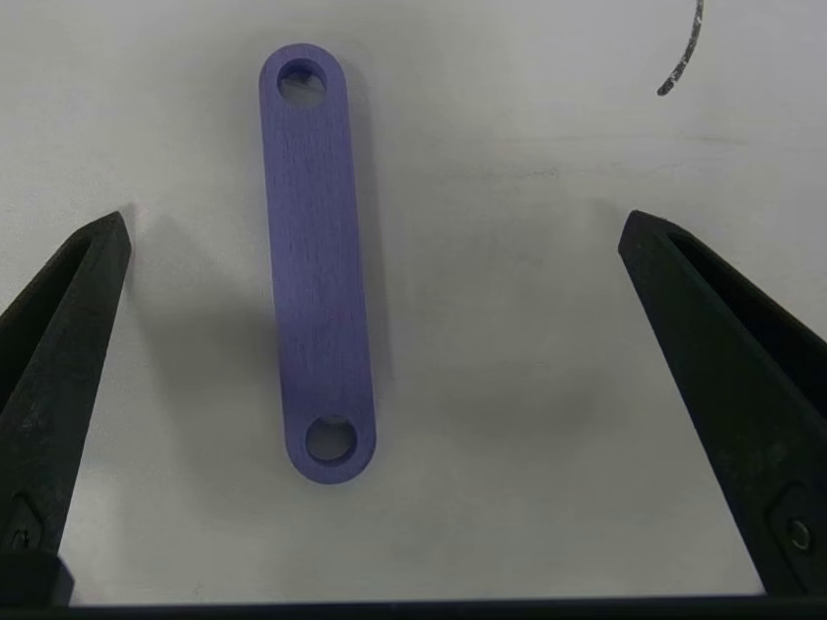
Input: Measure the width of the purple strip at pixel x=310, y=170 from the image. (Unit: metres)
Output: Just about 0.017 metres.
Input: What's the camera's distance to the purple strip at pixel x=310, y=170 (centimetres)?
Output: I'd say 12.8 centimetres.
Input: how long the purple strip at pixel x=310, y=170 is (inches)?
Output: I make the purple strip at pixel x=310, y=170 about 3.5 inches.
